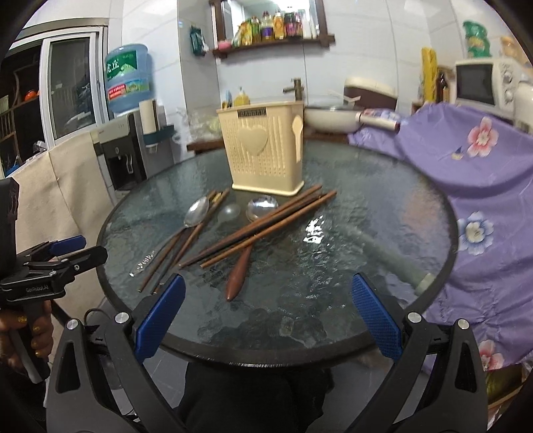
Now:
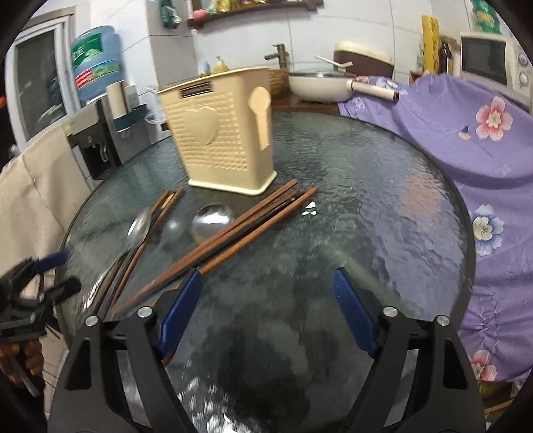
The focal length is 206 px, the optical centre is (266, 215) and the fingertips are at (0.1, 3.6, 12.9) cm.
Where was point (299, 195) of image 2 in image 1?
[324, 194]
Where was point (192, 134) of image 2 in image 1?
[242, 146]
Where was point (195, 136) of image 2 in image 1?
[245, 148]
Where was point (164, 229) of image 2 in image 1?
[219, 215]
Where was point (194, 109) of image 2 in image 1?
[248, 127]
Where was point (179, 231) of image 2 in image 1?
[235, 213]
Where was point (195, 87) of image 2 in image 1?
[250, 110]
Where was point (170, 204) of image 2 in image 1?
[220, 199]
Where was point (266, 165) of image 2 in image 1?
[298, 174]
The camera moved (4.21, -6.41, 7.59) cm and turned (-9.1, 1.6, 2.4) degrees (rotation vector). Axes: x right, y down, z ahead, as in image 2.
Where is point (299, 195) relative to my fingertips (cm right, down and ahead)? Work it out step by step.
In image 1: (324, 194)
Lens distortion: small
Without the rotation = (324, 194) rotated by (9.1, -1.6, -2.4) degrees = (318, 158)
Parallax in y = 158 - 195 = -37 px
Pixels from centre = 158 - 215 = -57 px
Depth = (focal length · move down - pixels from centre · move ahead) / parallax = (206 · (-6.41) - (-57) · 7.59) / (-37) = (-1320.46 - (-432.63)) / (-37) = -887.83 / (-37) = 24.0 cm
Right of the camera = (x - centre x) · depth / focal length = (299 - 266) · 24.0 / 206 = 3.8 cm
Down from the camera = (y - centre y) · depth / focal length = (195 - 215) · 24.0 / 206 = -2.3 cm
Offset = (right, down, depth) - fingertips = (3.8, -2.3, 24.0) - (0.1, 3.6, 12.9) = (3.7, -5.9, 11.1) cm
Would closing now pinch that exact spot? no
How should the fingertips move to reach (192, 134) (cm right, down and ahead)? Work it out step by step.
In image 1: (242, 146)
Lens distortion: too large to triangulate
Depth ≈ 24.0 cm
Right of the camera ≈ -9.7 cm
Down from the camera ≈ -10.5 cm
Offset = (right, down, depth) - fingertips = (-9.7, -10.5, 24.0) - (0.1, 3.6, 12.9) = (-9.8, -14.1, 11.1) cm
Would closing now pinch that exact spot? no
